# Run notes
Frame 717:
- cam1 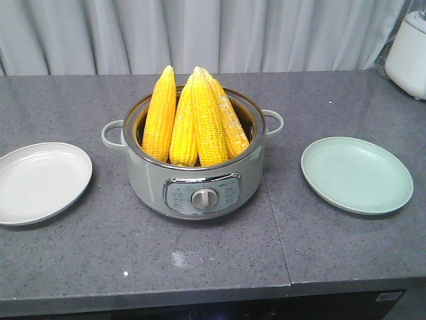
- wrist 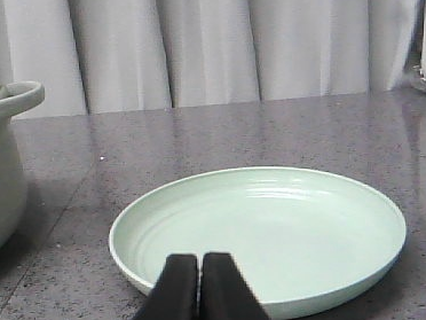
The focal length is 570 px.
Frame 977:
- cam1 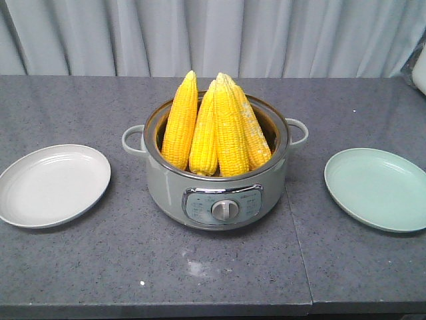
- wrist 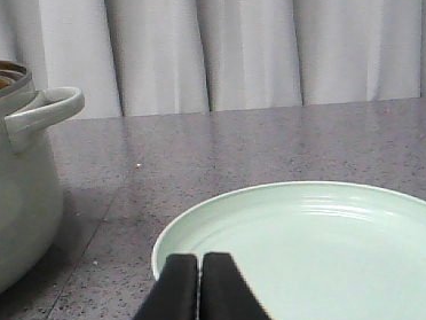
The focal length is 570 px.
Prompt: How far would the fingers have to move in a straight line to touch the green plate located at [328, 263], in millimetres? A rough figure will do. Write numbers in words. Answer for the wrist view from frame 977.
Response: two hundred sixty-nine millimetres

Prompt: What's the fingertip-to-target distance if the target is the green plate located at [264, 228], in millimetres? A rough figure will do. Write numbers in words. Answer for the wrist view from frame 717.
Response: three hundred eight millimetres

